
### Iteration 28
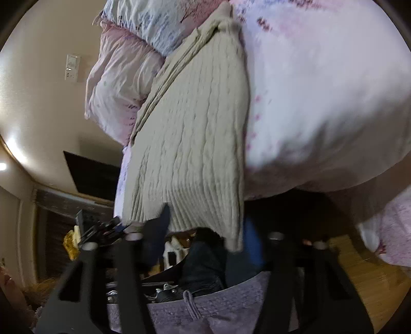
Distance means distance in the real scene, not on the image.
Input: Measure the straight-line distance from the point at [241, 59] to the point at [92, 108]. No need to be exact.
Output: 76 cm

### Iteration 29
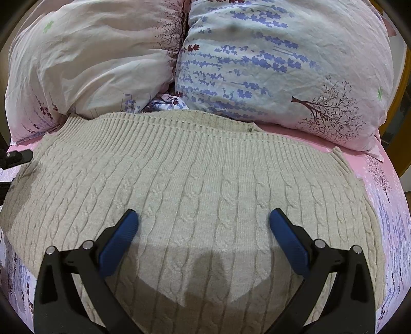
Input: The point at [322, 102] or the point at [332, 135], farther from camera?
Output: the point at [332, 135]
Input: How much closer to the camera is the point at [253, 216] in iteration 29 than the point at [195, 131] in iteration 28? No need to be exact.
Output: 4 cm
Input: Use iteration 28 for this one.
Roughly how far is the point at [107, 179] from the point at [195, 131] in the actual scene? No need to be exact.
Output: 146 cm
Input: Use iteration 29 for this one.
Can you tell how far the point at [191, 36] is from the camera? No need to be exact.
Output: 14 cm
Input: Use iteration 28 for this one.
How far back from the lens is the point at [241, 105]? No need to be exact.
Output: 11 cm
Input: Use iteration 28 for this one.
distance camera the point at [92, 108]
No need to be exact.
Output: 58 cm
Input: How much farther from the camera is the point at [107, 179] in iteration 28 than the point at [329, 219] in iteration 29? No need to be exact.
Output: 118 cm
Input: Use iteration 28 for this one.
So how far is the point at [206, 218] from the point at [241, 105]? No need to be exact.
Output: 9 cm
